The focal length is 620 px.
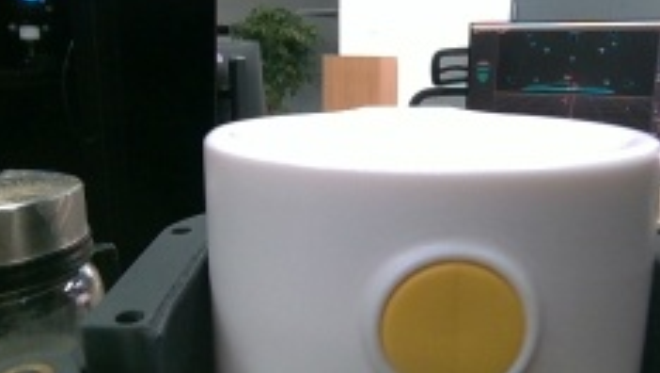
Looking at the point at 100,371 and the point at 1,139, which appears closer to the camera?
the point at 100,371

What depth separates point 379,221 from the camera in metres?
0.060

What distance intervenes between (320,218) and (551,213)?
23mm

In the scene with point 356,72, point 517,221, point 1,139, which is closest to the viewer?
point 517,221

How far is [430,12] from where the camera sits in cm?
360.8

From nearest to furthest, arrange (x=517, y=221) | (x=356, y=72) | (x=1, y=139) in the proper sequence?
(x=517, y=221)
(x=1, y=139)
(x=356, y=72)

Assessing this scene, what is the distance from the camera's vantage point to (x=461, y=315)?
0.060m

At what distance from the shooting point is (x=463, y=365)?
6.1 cm

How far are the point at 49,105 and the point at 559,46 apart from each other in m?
1.357

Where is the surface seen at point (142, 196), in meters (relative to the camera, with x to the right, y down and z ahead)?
(-0.482, 0.027, 1.612)

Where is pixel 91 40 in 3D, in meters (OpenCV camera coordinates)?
(-0.559, -0.341, 1.488)

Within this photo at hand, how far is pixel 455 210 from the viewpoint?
0.192 ft

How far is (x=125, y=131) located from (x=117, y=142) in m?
0.036

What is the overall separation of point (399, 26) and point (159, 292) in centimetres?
379.4

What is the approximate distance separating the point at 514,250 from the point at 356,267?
1.6 centimetres

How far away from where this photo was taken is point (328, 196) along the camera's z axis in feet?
0.203

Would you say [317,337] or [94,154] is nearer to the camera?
[317,337]

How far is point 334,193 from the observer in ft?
0.201

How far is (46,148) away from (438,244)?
1618 mm

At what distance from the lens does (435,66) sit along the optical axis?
250.3 centimetres

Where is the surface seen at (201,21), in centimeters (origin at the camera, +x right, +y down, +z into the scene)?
(-31.5, -40.7, 155.6)

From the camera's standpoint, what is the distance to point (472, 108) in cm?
188.2
